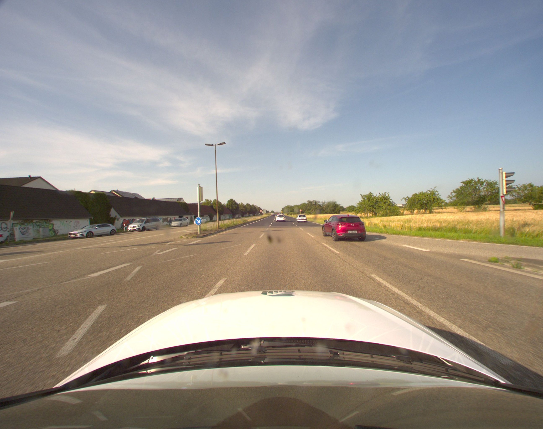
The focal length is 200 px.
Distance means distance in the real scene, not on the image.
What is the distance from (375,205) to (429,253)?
3553cm

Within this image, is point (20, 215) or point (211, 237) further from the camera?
point (20, 215)

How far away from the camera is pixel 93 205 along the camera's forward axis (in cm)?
3457

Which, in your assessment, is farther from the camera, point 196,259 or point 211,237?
point 211,237

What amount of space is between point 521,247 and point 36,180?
6196 centimetres

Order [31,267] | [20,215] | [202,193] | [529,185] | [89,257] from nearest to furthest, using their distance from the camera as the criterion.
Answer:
[31,267] < [89,257] < [202,193] < [20,215] < [529,185]

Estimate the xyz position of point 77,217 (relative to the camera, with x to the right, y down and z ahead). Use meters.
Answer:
(-28.23, 0.63, 28.94)

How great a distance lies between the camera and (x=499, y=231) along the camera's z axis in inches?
464

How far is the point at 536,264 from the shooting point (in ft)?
17.2

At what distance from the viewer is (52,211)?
26554 mm

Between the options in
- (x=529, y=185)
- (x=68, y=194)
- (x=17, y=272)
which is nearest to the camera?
(x=17, y=272)

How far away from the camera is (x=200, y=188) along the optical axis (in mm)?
15755

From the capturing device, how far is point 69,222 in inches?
1108

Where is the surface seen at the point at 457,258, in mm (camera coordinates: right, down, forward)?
(6006, 1469, 6683)

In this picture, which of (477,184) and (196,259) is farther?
(477,184)

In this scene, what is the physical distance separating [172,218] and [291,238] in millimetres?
51491

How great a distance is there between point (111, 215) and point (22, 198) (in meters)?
12.8

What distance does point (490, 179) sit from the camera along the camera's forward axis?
130ft

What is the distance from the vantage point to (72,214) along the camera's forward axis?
28648 mm

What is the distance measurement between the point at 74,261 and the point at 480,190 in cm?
5632

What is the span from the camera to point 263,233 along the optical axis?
1650cm

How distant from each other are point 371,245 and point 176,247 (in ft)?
31.1

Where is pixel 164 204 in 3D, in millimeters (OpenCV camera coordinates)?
(-30391, -2409, 55745)
